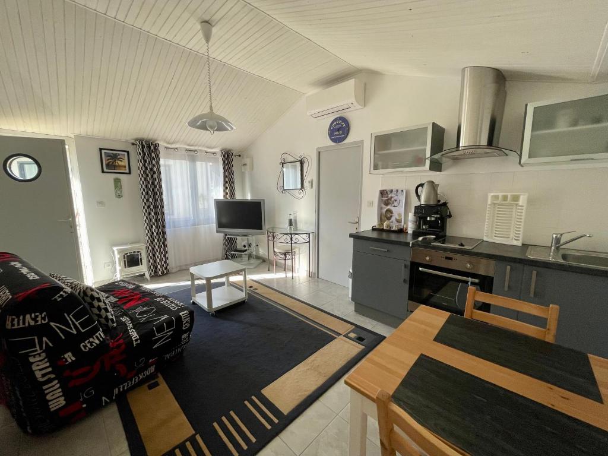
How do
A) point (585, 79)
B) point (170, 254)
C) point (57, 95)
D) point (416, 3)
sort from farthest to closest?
point (170, 254) > point (57, 95) > point (585, 79) > point (416, 3)

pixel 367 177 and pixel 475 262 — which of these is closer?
pixel 475 262

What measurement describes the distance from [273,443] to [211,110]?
2501 mm

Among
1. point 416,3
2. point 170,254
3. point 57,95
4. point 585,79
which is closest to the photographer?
point 416,3

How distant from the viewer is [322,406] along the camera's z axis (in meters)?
1.60

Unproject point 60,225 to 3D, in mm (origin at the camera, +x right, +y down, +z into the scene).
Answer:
(-2703, -30, 2770)

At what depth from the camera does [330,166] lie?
11.4 ft

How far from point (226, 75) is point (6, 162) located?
239cm

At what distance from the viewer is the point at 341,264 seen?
3.52 metres

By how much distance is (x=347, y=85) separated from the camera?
2.92 metres

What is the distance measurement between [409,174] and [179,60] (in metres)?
2.74

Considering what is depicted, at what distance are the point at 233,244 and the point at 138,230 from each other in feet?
5.32

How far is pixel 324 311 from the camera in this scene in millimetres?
2803

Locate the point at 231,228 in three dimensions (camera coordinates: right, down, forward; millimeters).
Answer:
(-1297, 16, 4453)

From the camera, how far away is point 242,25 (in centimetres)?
217

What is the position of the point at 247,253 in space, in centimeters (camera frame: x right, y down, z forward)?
(-105, 48, 461)

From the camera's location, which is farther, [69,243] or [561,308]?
[69,243]

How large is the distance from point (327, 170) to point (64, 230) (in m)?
3.21

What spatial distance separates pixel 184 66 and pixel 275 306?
9.38 feet

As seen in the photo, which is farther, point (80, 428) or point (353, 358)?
point (353, 358)

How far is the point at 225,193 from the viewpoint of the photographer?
4.76 metres

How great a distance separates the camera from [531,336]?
1054 millimetres

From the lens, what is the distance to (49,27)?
6.61 ft
